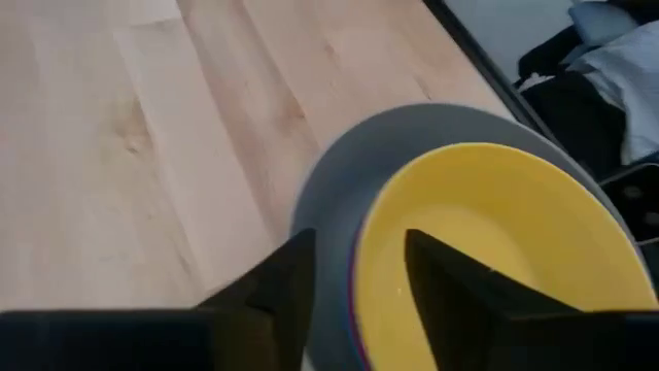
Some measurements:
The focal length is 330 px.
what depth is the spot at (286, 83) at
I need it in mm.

It's roughly 230 millimeters from the lens.

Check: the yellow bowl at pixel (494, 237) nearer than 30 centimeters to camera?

Yes.

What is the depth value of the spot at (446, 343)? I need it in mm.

Depth: 77 millimeters.

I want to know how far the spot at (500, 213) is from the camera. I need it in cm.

15.4 centimeters.

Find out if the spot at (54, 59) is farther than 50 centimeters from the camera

No.

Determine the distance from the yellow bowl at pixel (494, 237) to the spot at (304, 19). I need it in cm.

Roughly 21.0 centimeters.

